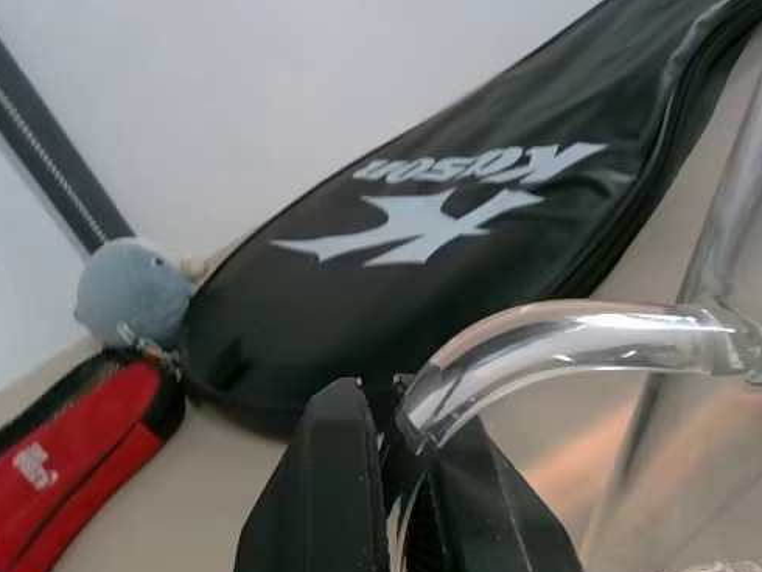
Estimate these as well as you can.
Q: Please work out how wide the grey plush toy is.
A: 6.7 cm
